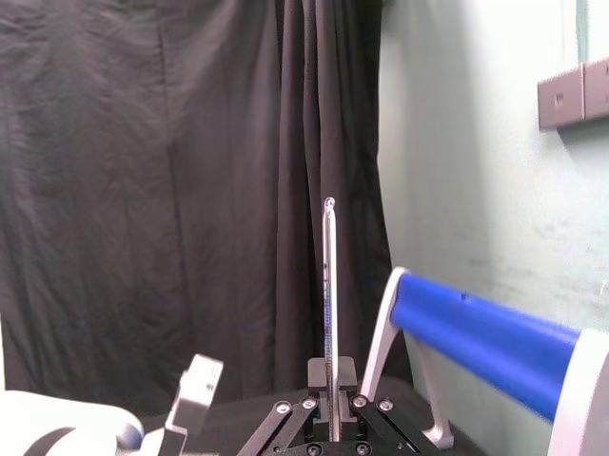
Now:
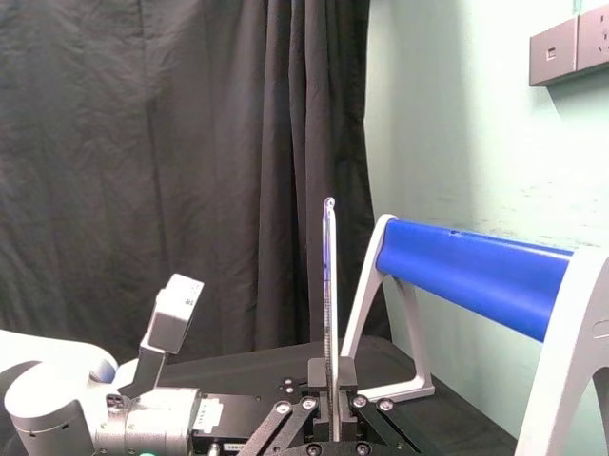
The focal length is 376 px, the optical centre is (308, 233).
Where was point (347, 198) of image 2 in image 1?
[363, 234]
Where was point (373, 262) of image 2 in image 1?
[387, 314]
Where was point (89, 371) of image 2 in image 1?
[116, 437]
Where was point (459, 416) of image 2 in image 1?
out of view
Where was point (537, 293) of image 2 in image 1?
[546, 371]
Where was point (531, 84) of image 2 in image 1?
[541, 128]
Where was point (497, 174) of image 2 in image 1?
[511, 213]
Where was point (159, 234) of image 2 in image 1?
[180, 270]
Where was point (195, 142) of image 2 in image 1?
[214, 181]
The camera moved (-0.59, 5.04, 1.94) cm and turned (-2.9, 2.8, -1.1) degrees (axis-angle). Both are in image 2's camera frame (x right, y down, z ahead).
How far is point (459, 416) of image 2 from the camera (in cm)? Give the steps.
Same point in image 1: out of view, so can't triangulate
Estimated depth ≈ 50.8 cm
